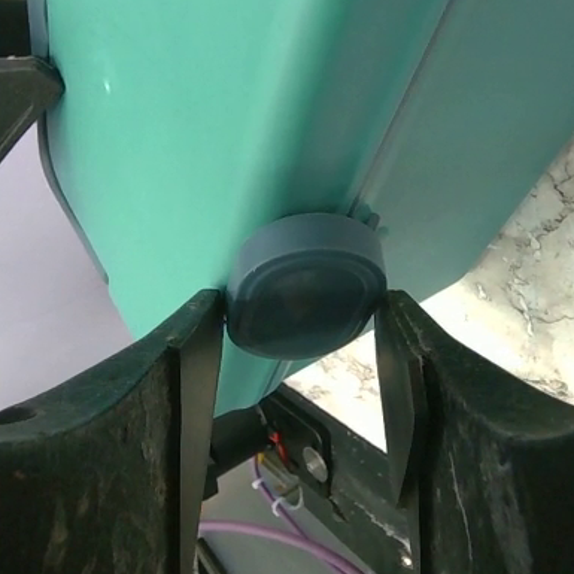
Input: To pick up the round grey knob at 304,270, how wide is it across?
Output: About 3.8cm.
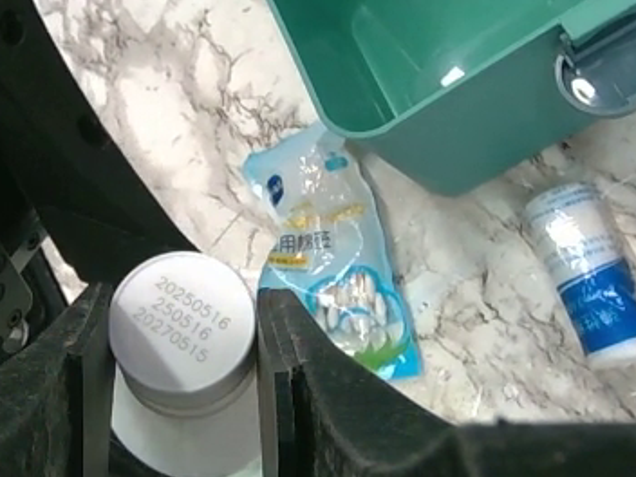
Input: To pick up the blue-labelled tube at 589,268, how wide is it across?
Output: About 3.3cm.
